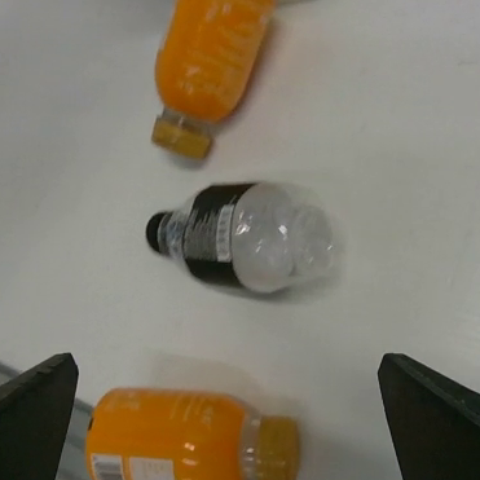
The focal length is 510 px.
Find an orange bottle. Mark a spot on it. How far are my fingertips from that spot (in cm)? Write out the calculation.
Where the fingertips would meet: at (225, 365), depth: about 14.9 cm
Orange bottle: at (179, 444), depth: about 27.2 cm
Forward = object depth - fingertip depth = 27.2 - 14.9 = 12.3 cm
Right of the fingertips: about -2.7 cm
Down from the fingertips: about 6.2 cm
Distance = sqrt(forward^2 + right^2 + down^2) = sqrt(12.3^2 + (-2.7)^2 + 6.2^2) = 14.0 cm
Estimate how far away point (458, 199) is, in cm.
27.9
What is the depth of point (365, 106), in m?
0.316
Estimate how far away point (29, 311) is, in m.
0.447
